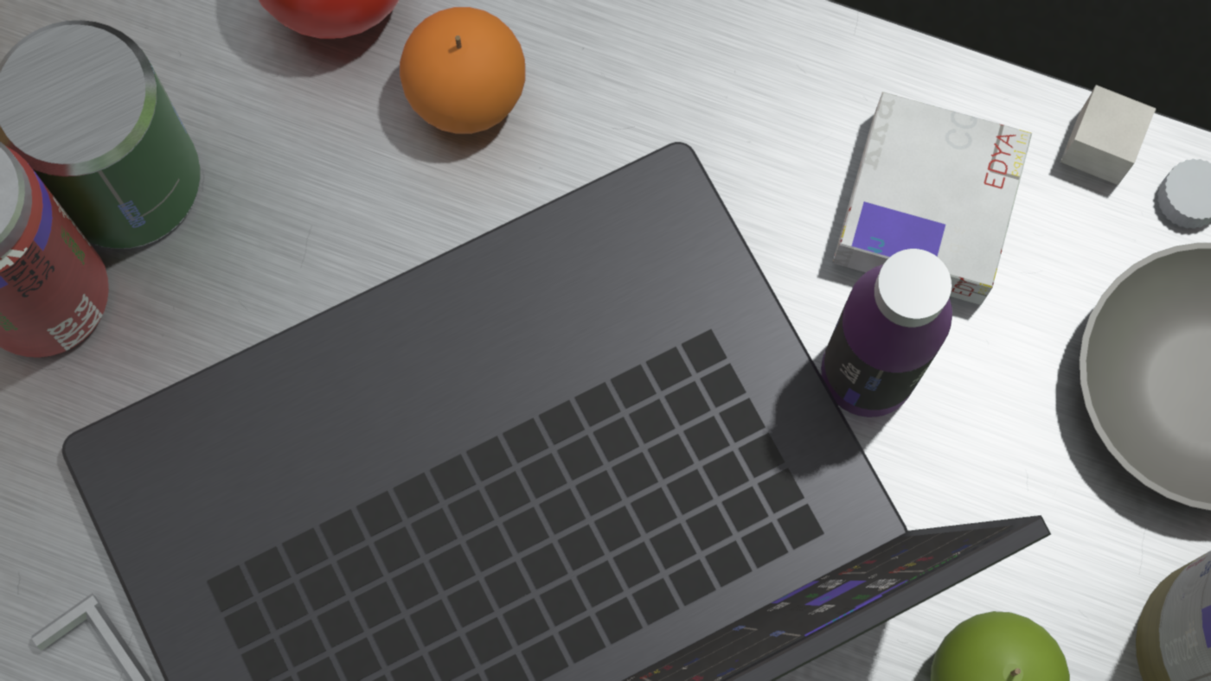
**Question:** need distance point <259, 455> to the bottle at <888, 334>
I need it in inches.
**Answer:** 11.9 inches.

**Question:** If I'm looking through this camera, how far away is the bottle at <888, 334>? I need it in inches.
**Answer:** 33.0 inches.

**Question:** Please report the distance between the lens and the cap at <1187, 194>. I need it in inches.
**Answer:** 37.9 inches.

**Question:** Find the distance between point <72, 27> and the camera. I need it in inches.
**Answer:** 34.6 inches.

